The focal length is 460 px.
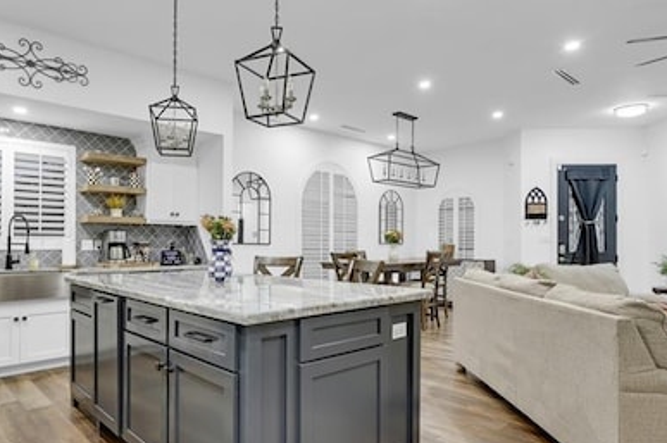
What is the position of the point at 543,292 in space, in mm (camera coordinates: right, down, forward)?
(1365, 473, 3157)

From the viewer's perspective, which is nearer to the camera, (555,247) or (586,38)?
(586,38)

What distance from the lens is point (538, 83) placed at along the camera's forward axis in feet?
19.1

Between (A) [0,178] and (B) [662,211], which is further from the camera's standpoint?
(B) [662,211]

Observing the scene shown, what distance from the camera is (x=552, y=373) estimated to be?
111 inches

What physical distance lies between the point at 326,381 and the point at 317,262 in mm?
5673

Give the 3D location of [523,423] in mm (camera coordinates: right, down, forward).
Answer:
(1273, 1379, 3214)

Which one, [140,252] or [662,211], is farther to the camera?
[662,211]

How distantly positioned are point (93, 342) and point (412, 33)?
12.1 feet

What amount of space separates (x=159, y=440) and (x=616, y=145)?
8.10m

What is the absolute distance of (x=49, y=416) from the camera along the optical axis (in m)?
3.10

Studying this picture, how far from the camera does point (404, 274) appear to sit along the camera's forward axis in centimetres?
739

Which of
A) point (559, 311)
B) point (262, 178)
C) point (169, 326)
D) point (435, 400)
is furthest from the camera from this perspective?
point (262, 178)

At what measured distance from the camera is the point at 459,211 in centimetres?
923

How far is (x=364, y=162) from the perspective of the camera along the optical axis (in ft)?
28.8

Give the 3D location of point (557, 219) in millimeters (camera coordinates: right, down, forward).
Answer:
(3504, -4, 7677)

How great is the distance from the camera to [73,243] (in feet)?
16.0

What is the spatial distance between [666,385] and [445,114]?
5.44 m

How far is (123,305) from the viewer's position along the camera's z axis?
2.56 meters

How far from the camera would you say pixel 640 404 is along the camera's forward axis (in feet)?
7.32

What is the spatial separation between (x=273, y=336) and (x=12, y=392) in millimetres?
3149

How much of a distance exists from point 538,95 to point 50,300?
619cm

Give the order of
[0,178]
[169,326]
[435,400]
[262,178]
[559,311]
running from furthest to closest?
[262,178] → [0,178] → [435,400] → [559,311] → [169,326]
